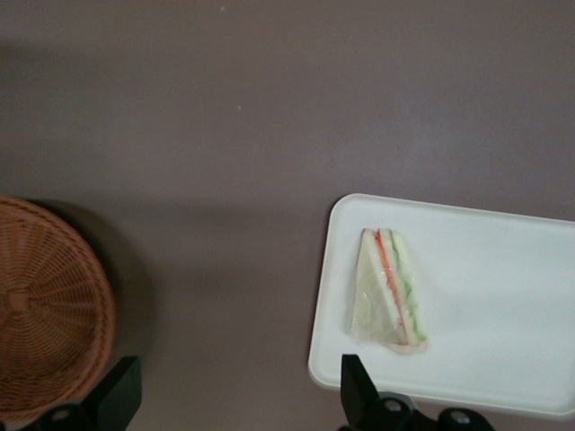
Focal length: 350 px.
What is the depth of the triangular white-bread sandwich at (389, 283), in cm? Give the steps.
Actual size: about 15.2 cm
Edges: (389, 229), (389, 347)
Size in pixels = 347 - 229 = 118 px
Depth = focal length * actual size / size in pixels = 350 * 15.2 / 118 = 45.1 cm
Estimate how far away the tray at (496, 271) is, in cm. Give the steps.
Actual size: about 26.0 cm
Edges: (439, 401), (464, 208)
Size in pixels = sqrt((464 - 439)^2 + (401 - 208)^2) = 195 px
Depth = focal length * actual size / size in pixels = 350 * 26.0 / 195 = 46.7 cm
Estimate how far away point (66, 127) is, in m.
0.451
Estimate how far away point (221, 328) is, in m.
0.466
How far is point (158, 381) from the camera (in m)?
0.475
